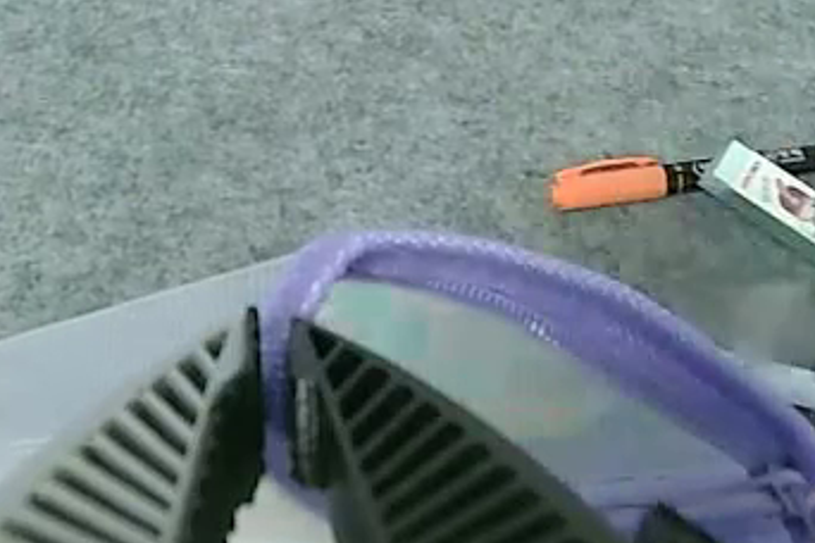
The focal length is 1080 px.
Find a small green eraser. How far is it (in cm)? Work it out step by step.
Position in the image: (742, 179)
Opposite edges: (774, 237), (807, 185)
Size in pixels = sqrt((807 - 774)**2 + (237 - 185)**2) = 62 px
Real size ~ 1.7 cm
Distance from the camera = focal length * real size / size in pixels = 1080 * 1.7 / 62 = 29.6 cm
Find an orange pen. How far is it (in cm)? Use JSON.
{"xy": [616, 179], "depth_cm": 30.6}
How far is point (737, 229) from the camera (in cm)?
31.7
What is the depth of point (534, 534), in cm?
9.3
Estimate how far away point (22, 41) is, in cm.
32.3
